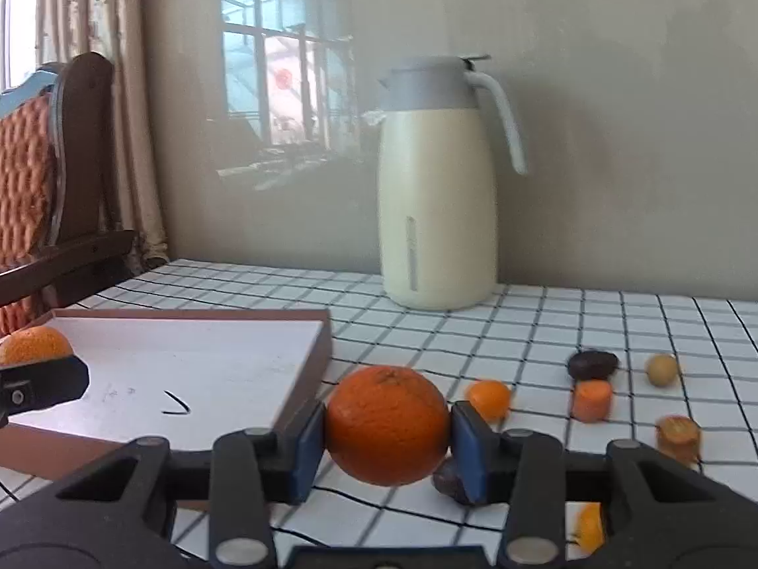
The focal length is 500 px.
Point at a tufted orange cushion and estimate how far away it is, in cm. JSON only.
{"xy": [12, 163], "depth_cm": 72.6}
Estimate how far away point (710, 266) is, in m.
0.520
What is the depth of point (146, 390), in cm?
39.0
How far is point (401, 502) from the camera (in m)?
0.267
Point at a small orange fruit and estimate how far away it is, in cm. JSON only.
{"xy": [387, 417], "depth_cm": 12.3}
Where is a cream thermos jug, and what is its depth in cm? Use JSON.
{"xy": [435, 163], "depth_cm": 48.7}
